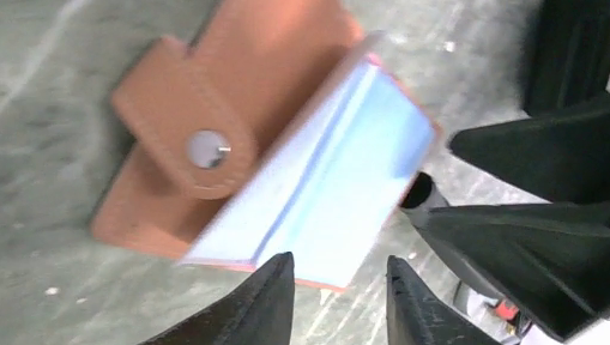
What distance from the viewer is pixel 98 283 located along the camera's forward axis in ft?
0.560

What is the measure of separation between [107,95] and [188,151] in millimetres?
26

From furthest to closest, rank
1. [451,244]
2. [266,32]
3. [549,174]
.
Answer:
[549,174], [451,244], [266,32]

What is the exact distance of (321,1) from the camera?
0.617ft

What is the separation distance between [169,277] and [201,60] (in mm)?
79

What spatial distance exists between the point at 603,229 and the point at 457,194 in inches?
6.89

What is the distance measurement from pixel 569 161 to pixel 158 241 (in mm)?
200

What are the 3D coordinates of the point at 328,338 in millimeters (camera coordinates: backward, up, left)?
(-302, -99, -15)

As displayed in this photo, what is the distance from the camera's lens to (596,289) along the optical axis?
0.201 m

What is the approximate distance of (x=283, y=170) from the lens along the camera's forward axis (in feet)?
0.643

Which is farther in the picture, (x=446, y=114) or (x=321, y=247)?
(x=446, y=114)

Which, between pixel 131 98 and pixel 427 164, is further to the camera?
pixel 427 164

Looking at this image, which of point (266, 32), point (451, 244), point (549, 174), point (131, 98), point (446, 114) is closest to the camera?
point (131, 98)

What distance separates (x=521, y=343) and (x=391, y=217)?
2.120ft

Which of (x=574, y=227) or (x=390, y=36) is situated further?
(x=390, y=36)

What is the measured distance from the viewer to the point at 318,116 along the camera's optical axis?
0.646 ft

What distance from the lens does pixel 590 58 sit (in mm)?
303

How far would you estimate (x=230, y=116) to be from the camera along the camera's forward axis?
0.155m

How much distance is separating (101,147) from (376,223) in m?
0.151

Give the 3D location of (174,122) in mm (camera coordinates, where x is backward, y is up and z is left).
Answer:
(-152, 14, 36)

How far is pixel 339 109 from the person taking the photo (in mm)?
204

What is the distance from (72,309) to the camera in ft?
0.551

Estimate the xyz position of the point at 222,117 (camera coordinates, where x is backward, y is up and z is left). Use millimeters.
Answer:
(-154, 15, 23)
